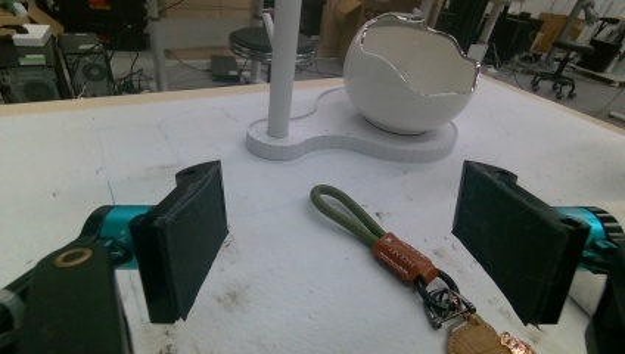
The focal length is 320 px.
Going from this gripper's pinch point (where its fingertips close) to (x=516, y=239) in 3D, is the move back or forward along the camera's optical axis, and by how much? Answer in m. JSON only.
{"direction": "back", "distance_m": 0.035}

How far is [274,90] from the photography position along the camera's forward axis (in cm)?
27.7

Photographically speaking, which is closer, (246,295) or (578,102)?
(246,295)

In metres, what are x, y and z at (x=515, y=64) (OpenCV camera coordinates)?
(2.215, -1.215, 3.437)

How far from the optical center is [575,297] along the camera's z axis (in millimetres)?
204

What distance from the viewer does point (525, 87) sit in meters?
3.022

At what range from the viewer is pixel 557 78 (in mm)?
3060

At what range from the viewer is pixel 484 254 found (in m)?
0.090

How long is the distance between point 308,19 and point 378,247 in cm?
281.3

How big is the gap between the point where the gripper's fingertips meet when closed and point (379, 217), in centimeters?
14.2

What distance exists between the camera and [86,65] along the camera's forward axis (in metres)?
1.302

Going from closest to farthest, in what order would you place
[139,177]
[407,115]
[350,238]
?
[350,238] → [139,177] → [407,115]

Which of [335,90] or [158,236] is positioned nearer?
[158,236]

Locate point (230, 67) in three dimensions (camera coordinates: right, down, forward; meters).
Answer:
(-0.550, -0.744, 2.175)

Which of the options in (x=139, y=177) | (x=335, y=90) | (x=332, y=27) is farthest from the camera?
(x=332, y=27)

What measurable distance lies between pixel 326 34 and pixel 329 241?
9.202 feet

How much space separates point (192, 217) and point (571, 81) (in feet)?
13.271

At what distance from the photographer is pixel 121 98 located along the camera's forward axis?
1.164 ft

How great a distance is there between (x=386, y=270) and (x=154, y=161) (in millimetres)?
201

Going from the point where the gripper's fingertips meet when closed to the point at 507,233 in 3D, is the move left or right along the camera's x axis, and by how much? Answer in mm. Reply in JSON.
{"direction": "right", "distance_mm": 39}

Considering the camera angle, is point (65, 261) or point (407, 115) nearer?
point (65, 261)

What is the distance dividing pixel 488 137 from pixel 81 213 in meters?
0.436

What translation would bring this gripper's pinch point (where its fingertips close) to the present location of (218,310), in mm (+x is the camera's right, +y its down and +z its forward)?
(-59, 64, 53)

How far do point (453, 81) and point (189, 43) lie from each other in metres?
1.637

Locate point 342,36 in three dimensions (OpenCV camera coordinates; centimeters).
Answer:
(26.8, -119.2, 271.3)

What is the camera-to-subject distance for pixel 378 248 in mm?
206

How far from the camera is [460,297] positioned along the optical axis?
0.183 m
